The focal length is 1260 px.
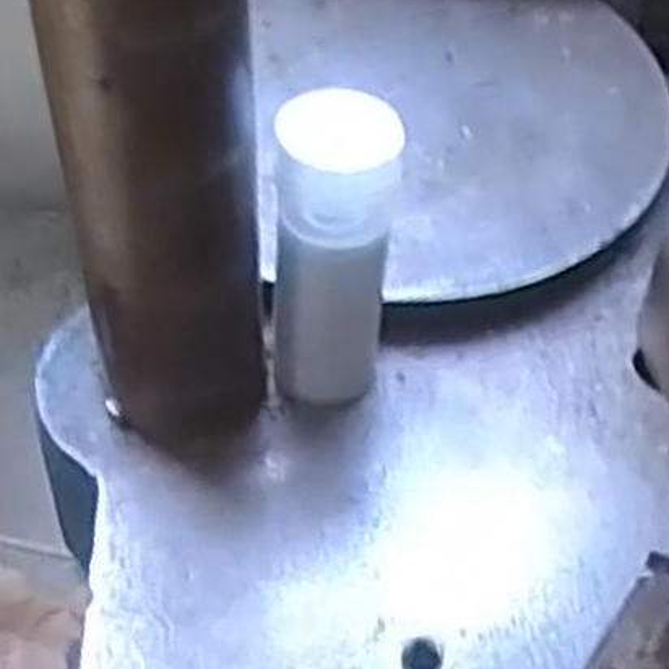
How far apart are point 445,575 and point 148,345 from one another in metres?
0.14

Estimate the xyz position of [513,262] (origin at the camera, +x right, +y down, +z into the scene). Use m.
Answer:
(0.075, -0.030, 0.526)

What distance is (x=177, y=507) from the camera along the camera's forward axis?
18.63 inches

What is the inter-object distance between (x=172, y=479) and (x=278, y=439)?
0.04 meters

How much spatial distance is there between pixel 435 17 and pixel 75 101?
30.9cm

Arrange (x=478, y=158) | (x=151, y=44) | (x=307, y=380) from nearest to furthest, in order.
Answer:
(x=151, y=44), (x=307, y=380), (x=478, y=158)

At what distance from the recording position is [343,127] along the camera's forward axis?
0.42 metres

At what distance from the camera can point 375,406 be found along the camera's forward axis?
503mm

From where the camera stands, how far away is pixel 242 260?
0.44 metres

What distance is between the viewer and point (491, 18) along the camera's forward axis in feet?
2.10

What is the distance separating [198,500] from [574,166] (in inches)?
9.13

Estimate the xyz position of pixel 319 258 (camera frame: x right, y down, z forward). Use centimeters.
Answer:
(-0.5, -2.7, 44.7)

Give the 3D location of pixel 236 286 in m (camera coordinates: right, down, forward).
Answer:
(-0.035, -0.017, 0.448)

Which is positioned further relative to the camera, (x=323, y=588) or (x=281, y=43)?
(x=281, y=43)

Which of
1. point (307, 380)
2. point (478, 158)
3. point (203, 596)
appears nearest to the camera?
point (203, 596)

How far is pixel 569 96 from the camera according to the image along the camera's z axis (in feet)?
1.98

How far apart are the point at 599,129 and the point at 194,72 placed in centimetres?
27.3

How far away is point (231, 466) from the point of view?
48.5cm

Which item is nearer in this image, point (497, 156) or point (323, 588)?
point (323, 588)

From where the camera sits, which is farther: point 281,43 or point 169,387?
point 281,43

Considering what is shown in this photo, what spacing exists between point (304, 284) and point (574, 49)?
0.25 meters

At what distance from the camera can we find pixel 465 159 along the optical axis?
57.1 cm

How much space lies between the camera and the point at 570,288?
549mm
